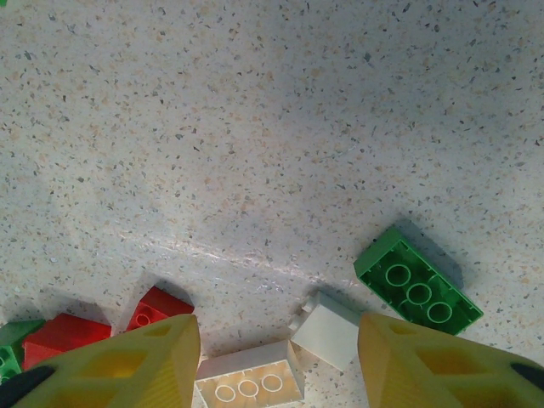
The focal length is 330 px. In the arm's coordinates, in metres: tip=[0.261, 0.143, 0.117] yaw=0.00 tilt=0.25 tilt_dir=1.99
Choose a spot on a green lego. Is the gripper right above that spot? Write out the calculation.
Green lego: at (418, 293)
Where the gripper would land: (295, 223)
Error right in the image ~ 0.069 m
Error up in the image ~ -0.035 m
Image right, in the arm's axes = (cos(yaw), sin(yaw)) = (cos(0.00), sin(0.00)) = (1.000, 0.000)
Image up, in the arm's axes = (-sin(yaw), cos(yaw)) = (0.000, 1.000)
Move = error right * image right + error up * image up = 0.069 * (1.000, 0.000) + (-0.035) * (0.000, 1.000) = (0.069, -0.035) m
New position = tip + move = (0.261, 0.143) + (0.069, -0.035) = (0.330, 0.108) m
Distance to move = sqrt(0.069**2 + (-0.035)**2) = 0.077 m
Lined up (within 0.02 m)? 0.077 >= 0.02, so no
